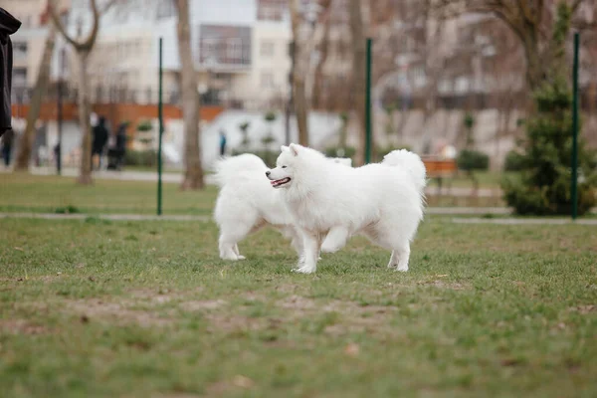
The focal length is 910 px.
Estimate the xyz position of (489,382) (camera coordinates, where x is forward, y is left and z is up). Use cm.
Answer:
(509, -106, -102)

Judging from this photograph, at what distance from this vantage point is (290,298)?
7363mm

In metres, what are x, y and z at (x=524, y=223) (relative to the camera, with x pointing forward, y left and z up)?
(16.12, -3.99, -0.43)

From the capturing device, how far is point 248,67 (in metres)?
70.6

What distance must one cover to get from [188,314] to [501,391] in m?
2.60

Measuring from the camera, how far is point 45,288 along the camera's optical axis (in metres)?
7.91

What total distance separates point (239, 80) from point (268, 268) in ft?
205

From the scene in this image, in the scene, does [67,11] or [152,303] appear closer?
[152,303]

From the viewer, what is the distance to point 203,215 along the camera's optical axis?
57.4ft

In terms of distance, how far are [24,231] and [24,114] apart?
33.0 metres

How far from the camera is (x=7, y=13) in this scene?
9867mm

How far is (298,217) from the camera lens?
939 centimetres

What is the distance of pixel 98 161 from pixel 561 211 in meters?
26.0

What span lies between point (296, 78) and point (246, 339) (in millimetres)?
21052

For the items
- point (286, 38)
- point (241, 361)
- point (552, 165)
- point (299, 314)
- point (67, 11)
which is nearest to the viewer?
point (241, 361)

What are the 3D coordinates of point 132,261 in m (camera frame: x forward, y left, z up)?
(10.69, 1.94, -0.73)

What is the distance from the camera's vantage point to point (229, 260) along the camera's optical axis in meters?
10.9

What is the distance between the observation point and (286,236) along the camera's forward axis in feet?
35.5

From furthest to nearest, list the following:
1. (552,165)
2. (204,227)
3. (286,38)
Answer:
1. (286,38)
2. (552,165)
3. (204,227)

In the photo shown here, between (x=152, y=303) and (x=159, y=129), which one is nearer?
(x=152, y=303)

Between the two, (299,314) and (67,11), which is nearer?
(299,314)

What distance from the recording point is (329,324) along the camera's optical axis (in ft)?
21.2

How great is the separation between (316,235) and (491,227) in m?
6.61
